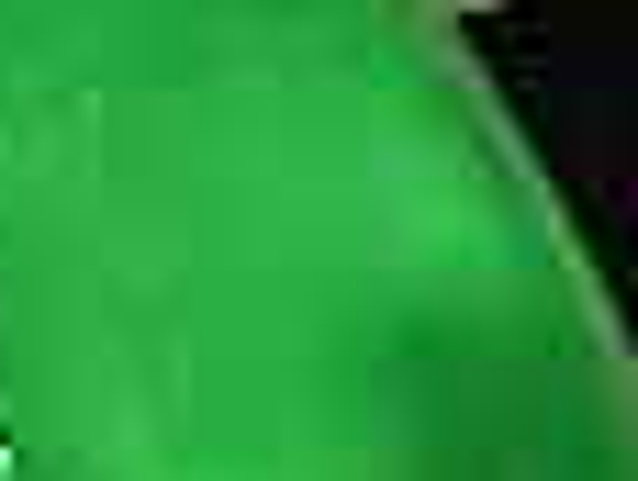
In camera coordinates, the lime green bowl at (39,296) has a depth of 0.184 meters.
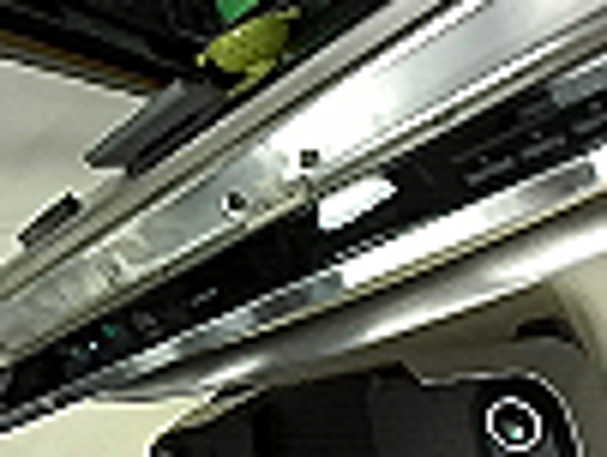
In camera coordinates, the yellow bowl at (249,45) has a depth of 0.755 meters.
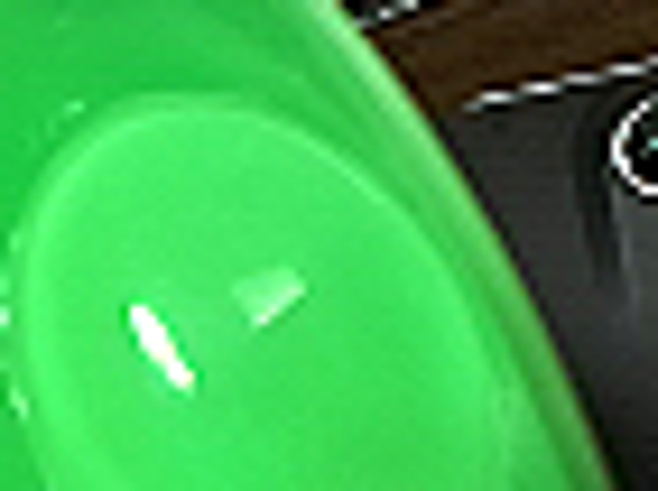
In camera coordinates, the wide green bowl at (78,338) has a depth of 0.184 meters.
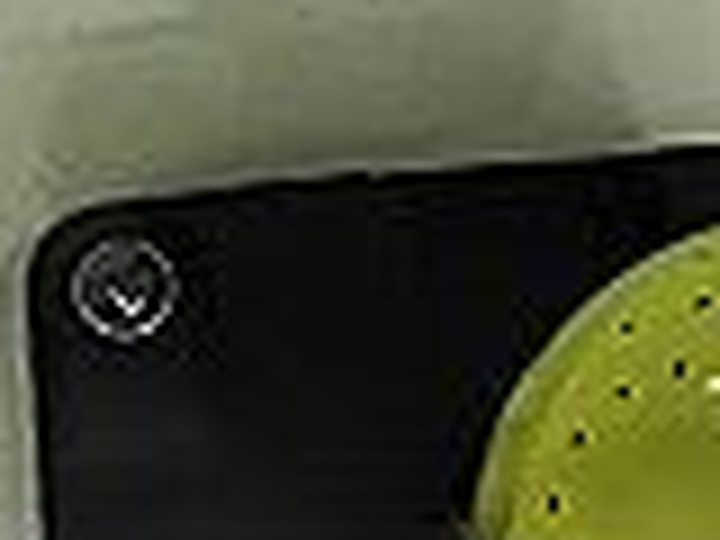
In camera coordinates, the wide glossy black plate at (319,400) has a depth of 0.468 meters.
